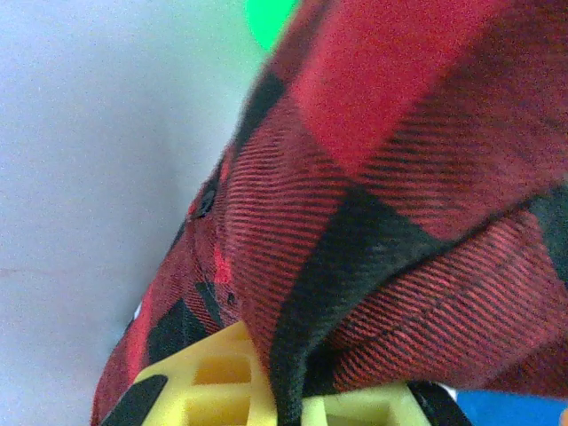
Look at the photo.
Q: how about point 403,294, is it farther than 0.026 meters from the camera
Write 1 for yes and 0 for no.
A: 1
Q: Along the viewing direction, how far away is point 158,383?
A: 0.061 meters.
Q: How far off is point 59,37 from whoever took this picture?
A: 0.181 meters.
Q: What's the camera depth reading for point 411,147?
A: 0.049 meters.
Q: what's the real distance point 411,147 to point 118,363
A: 0.191 meters.
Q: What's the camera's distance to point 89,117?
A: 0.195 meters.
